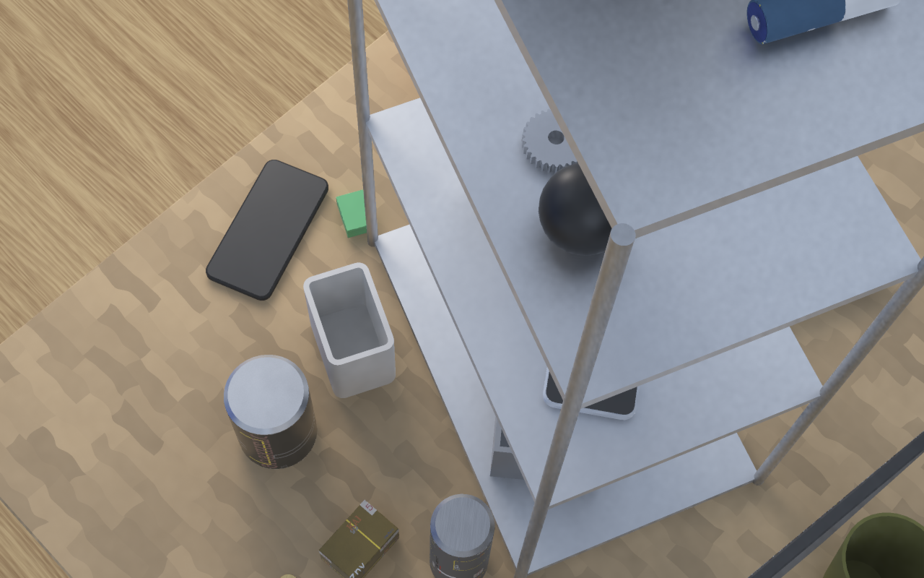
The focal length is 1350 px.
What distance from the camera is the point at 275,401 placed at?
116.7 centimetres

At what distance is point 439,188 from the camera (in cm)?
111.3

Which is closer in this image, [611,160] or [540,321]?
[611,160]

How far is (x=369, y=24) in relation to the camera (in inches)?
98.18

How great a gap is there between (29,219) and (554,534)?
1404 mm

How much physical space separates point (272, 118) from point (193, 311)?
1137 mm

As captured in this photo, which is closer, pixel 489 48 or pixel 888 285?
pixel 888 285

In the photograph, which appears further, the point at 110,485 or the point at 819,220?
the point at 110,485

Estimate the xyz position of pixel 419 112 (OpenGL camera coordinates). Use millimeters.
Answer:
(-36, 150, -1143)

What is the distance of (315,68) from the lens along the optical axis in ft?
8.043

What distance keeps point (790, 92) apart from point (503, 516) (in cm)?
69.0

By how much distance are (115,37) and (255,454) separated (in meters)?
1.461

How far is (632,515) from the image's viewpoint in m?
1.237

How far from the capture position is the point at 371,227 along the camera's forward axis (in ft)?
4.311

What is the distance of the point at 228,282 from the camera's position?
1.324 meters

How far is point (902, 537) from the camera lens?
3.812 ft

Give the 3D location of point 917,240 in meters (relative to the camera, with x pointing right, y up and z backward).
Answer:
(0.465, 0.050, -1.373)
